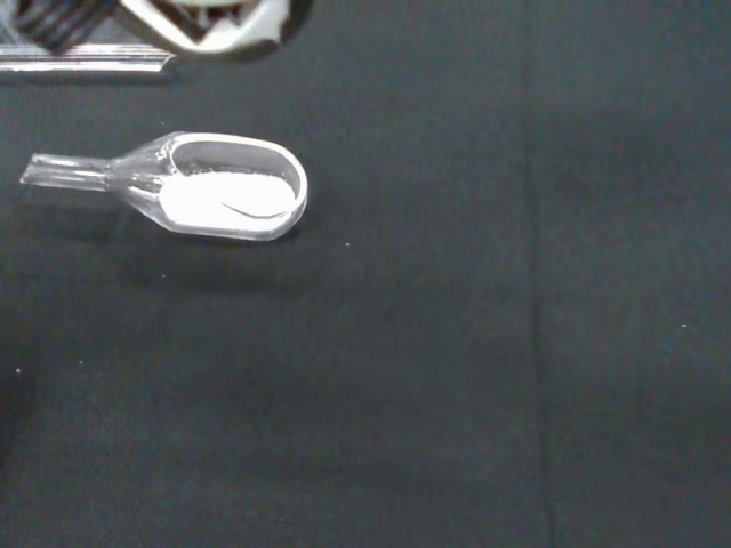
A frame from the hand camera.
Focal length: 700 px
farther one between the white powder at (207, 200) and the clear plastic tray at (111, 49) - the clear plastic tray
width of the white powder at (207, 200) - 2.1 cm
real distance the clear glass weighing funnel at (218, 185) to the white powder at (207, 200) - 0.7 cm
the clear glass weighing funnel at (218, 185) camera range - 25.2 cm
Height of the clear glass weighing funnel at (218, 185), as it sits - 2.2 cm
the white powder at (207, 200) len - 4.8 cm
